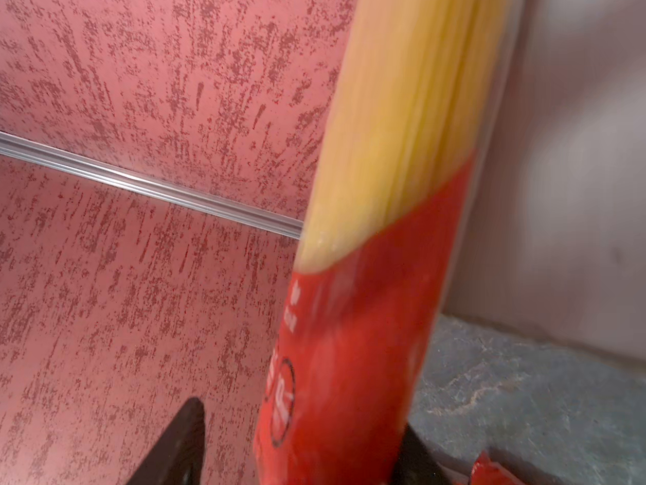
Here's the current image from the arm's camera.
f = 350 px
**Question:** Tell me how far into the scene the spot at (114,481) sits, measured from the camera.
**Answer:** roughly 0.625 metres

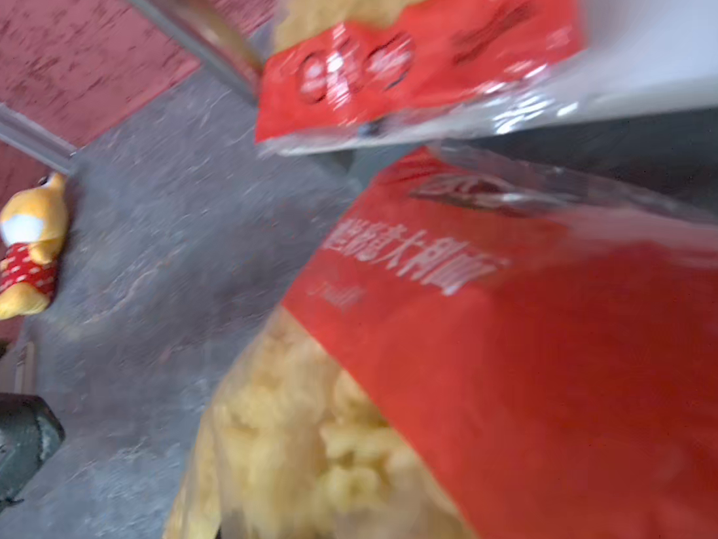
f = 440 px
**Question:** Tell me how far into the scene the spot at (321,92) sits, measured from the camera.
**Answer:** roughly 0.228 metres

